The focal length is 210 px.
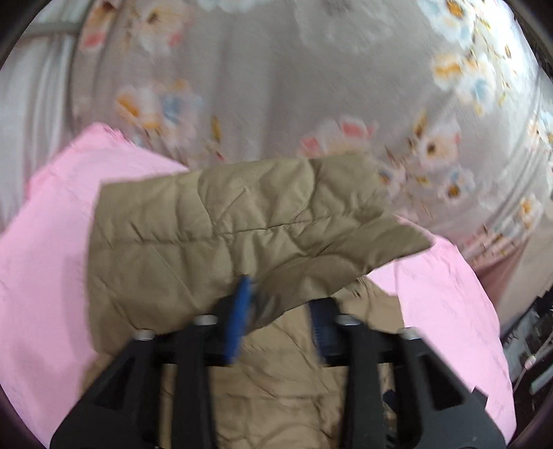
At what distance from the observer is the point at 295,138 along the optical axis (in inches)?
19.09

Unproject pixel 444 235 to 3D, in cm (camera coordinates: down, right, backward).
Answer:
(4.6, 67.7, -65.7)

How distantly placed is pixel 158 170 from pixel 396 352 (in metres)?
0.596

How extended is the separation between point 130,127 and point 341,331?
2.191ft

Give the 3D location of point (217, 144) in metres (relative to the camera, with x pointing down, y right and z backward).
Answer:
(-0.205, -0.152, -0.505)

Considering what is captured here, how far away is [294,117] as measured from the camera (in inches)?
17.31

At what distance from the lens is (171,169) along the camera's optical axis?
523 millimetres

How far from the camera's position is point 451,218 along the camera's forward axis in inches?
24.07

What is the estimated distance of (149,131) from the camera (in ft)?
1.543

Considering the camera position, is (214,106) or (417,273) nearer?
(214,106)

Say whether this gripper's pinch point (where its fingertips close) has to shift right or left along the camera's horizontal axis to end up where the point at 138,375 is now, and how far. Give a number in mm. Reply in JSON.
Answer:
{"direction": "left", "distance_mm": 45}

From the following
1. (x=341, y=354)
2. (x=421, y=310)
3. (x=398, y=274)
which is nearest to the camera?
(x=341, y=354)

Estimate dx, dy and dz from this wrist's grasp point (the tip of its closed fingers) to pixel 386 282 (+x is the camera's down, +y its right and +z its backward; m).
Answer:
(0.118, 0.286, -0.351)

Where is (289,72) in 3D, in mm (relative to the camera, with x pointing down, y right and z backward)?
(-313, 27, -358)

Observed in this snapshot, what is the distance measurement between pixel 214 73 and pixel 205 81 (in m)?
0.029

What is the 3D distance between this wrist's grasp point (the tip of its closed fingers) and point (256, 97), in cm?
41.9

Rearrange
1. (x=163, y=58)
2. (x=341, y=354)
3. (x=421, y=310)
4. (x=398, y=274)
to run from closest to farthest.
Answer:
(x=341, y=354)
(x=163, y=58)
(x=421, y=310)
(x=398, y=274)

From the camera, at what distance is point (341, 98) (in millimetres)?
391

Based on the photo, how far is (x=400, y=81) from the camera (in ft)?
1.086

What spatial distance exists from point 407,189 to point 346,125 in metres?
0.304

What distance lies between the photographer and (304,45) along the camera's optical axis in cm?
30.9

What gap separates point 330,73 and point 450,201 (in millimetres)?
591

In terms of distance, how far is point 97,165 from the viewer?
38.2cm

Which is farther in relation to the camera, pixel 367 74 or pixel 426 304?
pixel 426 304

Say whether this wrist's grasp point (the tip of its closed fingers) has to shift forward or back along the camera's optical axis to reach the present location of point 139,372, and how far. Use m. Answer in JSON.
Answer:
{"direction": "back", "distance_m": 0.085}

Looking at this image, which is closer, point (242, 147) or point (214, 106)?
point (214, 106)

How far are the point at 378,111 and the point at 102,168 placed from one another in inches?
26.93
